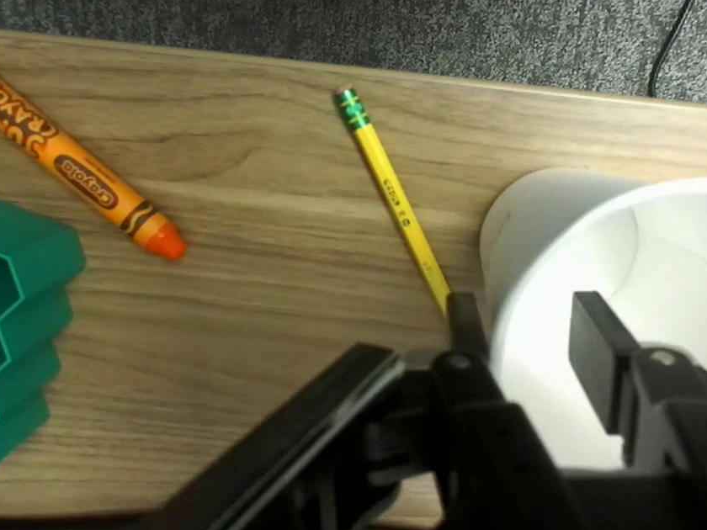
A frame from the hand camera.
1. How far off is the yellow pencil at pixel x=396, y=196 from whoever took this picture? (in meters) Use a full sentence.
In this image, the depth of the yellow pencil at pixel x=396, y=196 is roughly 0.251 m.
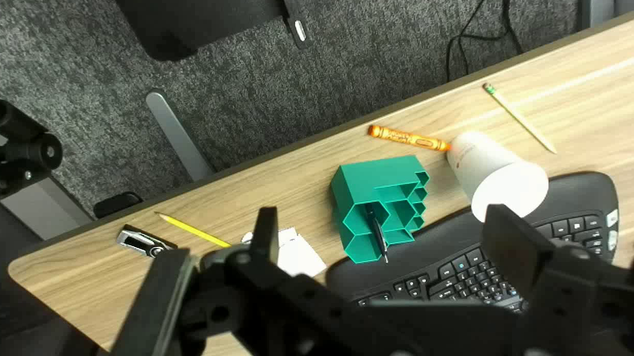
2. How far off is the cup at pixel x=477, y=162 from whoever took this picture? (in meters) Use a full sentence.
In this image, the depth of the cup at pixel x=477, y=162 is roughly 0.470 m.
